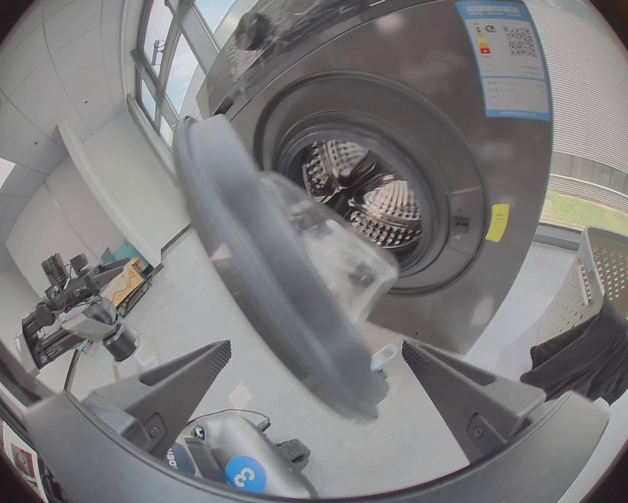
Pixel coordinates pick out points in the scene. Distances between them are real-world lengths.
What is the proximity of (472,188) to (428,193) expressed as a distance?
5.2cm

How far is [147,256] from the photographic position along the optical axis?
2098 mm

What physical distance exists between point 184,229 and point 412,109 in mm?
3569

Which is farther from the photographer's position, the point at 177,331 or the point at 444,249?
the point at 177,331

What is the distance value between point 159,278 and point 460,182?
2926 millimetres

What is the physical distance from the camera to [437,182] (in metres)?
0.18

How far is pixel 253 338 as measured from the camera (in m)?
0.78

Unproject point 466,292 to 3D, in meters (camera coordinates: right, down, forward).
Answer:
(0.260, 0.070, 0.253)

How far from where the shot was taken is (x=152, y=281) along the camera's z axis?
2.09 metres

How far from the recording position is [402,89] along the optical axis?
13.0 centimetres

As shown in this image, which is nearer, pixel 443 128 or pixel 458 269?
pixel 443 128

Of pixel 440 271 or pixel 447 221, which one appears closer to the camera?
pixel 447 221

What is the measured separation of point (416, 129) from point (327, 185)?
0.51 meters

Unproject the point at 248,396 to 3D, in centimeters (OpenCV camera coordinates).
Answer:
(-24.8, 55.6, 56.5)

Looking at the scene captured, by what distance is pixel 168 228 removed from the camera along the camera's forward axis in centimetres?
262.3

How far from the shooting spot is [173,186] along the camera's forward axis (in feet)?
8.38

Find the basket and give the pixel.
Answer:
[615,269]

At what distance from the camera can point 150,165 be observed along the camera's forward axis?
2.19 meters
